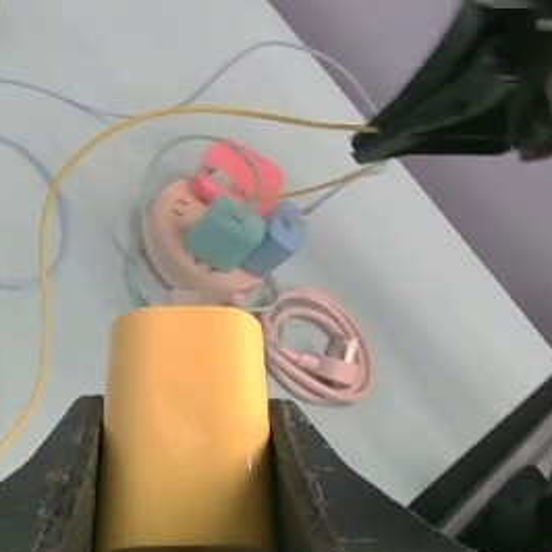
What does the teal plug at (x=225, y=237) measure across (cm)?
4.2 centimeters
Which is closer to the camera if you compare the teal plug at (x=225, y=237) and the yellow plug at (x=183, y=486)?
the yellow plug
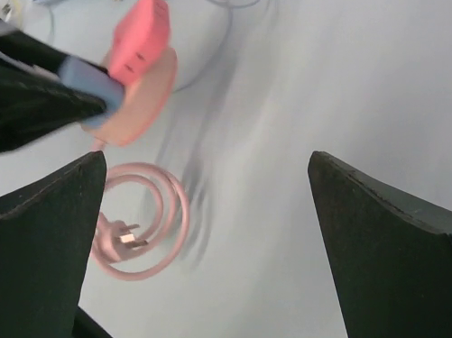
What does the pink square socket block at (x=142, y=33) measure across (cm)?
6.7 centimeters
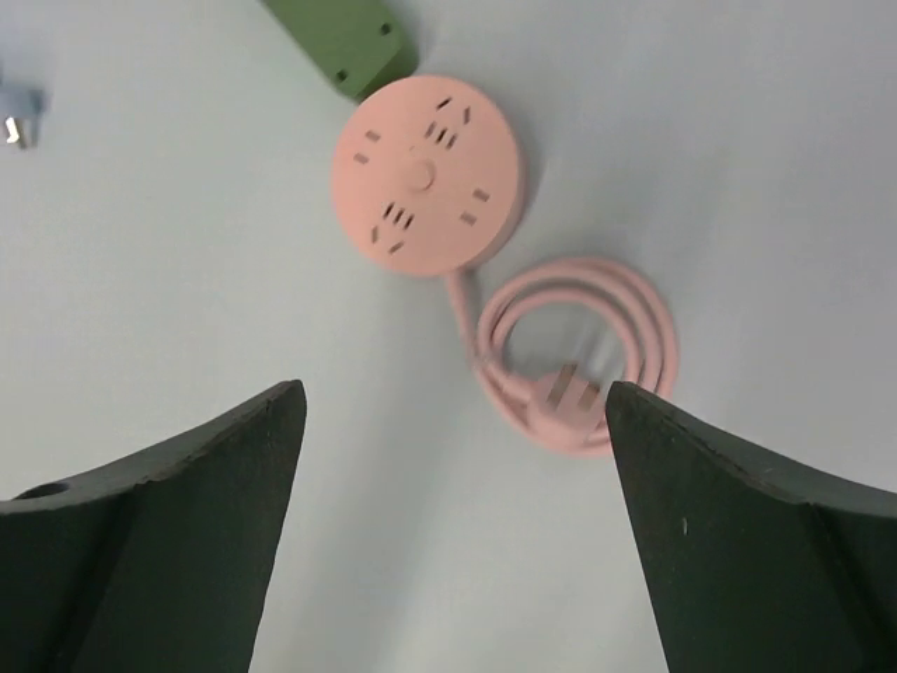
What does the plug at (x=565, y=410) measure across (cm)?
4.0 centimeters
